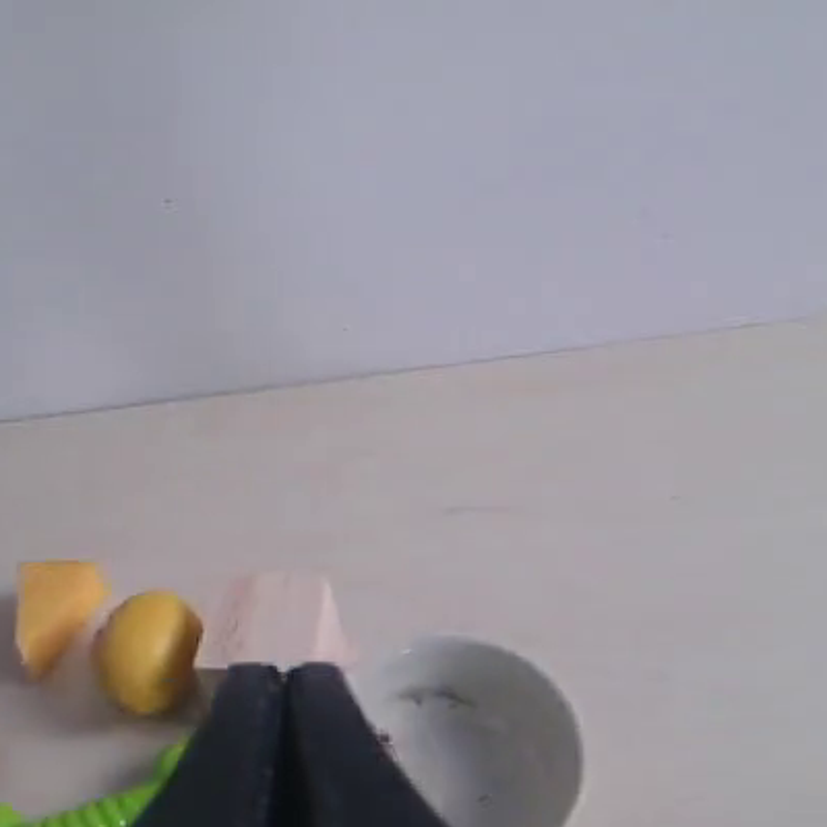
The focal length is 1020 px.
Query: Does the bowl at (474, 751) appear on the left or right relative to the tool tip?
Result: right
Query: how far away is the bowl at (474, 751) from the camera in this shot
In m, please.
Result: 0.506
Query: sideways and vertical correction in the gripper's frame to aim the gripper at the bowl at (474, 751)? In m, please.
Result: right: 0.101 and down: 0.239
